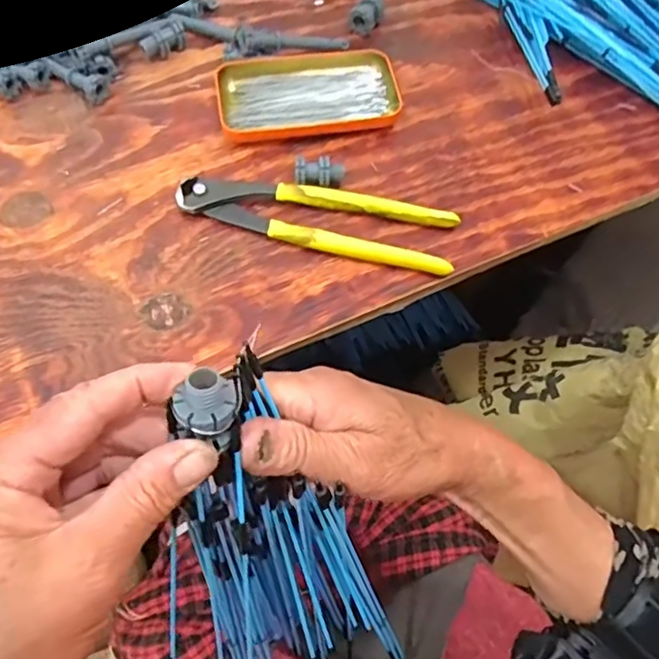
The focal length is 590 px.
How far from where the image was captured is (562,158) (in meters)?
0.486

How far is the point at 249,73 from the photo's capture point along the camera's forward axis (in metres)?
0.498

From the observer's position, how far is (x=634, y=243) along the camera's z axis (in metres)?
1.008

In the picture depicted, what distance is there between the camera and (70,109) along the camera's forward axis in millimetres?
489

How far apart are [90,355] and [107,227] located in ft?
0.341

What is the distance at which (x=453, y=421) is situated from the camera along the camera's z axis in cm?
28.5

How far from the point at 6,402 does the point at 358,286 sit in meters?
0.243

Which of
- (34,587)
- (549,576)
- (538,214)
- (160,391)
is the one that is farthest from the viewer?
(538,214)

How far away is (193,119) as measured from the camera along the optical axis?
0.486 meters

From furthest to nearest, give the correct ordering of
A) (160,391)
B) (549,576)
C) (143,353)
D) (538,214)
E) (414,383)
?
(414,383) → (538,214) → (143,353) → (549,576) → (160,391)

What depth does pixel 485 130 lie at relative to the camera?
49.3 cm

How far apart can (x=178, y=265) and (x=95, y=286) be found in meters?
0.058

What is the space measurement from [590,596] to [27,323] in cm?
37.9

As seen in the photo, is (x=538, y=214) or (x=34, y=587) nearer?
(x=34, y=587)

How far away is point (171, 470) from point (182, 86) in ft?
1.271

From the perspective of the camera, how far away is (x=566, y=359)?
81.7cm

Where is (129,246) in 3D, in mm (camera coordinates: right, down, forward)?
(-145, -61, 431)

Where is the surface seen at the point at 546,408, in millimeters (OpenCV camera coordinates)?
(253, 91, 688)

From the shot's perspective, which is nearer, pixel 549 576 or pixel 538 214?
pixel 549 576

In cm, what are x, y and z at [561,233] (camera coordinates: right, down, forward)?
(17.8, -7.4, 45.4)

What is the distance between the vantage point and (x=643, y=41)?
516 millimetres

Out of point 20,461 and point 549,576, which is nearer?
point 20,461

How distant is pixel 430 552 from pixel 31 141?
0.480 meters
